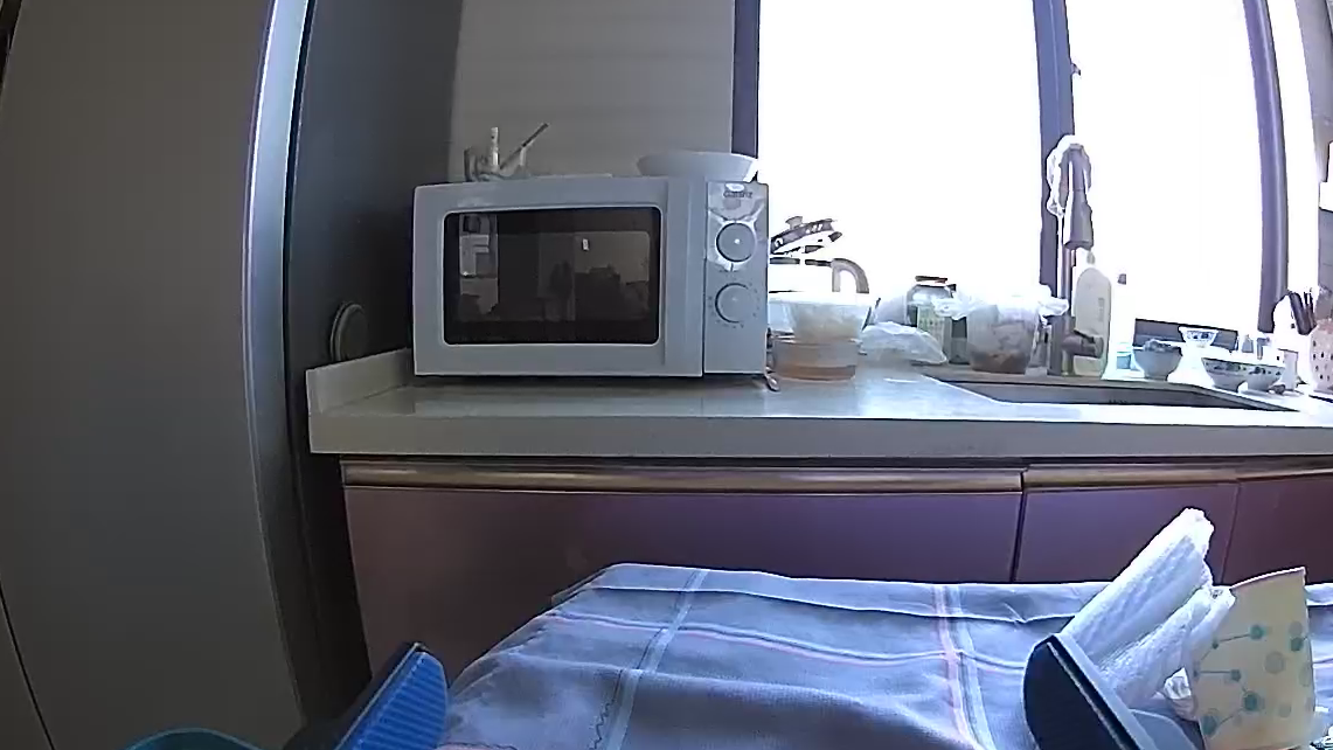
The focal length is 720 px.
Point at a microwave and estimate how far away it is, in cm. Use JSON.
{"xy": [533, 276], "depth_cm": 85.2}
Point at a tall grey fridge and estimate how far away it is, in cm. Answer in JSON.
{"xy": [169, 96], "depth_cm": 48.4}
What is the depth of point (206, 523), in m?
0.575
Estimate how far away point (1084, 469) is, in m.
0.736
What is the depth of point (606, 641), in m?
0.397
